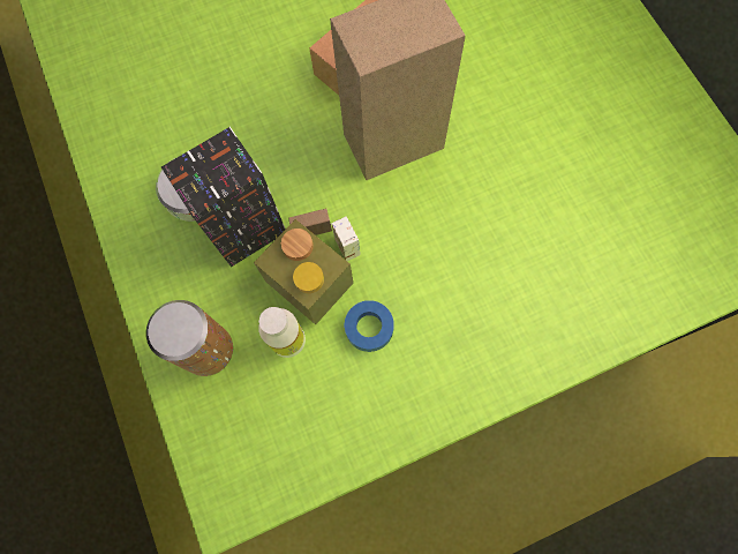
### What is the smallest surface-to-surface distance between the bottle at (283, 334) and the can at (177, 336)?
0.05m.

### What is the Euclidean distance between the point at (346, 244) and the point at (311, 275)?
0.07m.

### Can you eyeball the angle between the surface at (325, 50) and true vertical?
89 degrees.

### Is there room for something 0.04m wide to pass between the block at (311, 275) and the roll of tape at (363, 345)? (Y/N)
N.

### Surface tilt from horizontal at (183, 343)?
0 degrees.

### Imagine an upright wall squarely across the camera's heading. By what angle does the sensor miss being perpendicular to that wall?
17 degrees.

